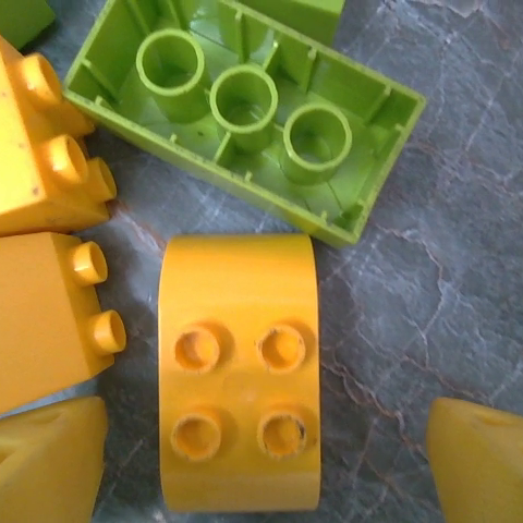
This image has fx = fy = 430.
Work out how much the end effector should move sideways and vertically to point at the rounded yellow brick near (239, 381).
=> Left 0.006 metres; up 0.015 metres
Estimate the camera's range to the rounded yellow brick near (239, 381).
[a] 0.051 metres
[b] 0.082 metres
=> b
